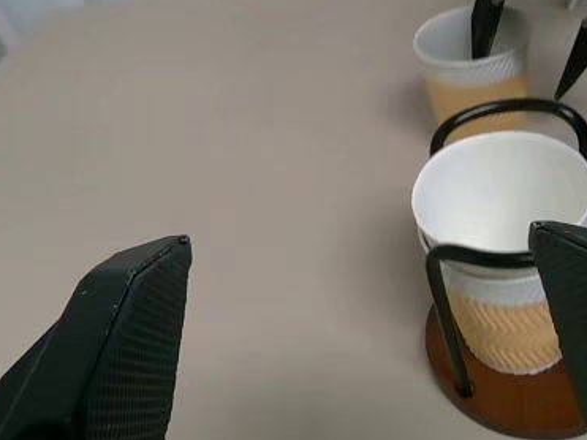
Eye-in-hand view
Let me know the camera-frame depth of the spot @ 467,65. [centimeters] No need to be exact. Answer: Maybe 36 centimetres.
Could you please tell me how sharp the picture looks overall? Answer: Somewhat soft and blurry
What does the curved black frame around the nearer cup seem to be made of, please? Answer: It seems to be made of black metal wire or rod.
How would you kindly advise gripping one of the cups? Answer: Gently, without squeezing the sides
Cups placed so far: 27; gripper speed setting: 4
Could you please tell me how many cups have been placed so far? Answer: So far, 27 cups have been placed.
